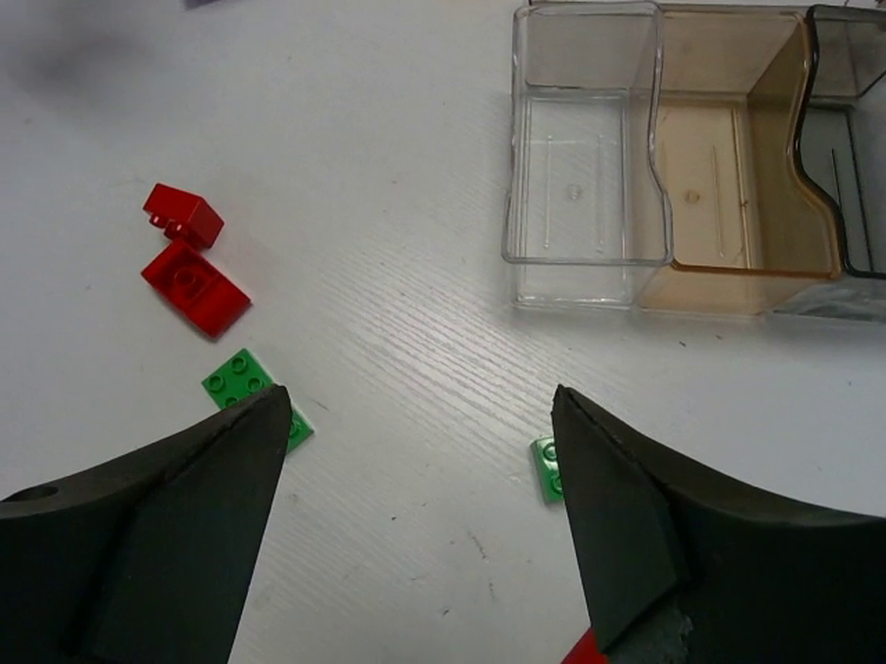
**From the camera's view, can you rule out the red lego at (180, 273) being to the right of the green lego at (543, 448)?**
yes

**Which way would a fan aimed from the red lego at (180, 273) at the green lego at (543, 448) push the air, right or left as seen by the camera?**
right

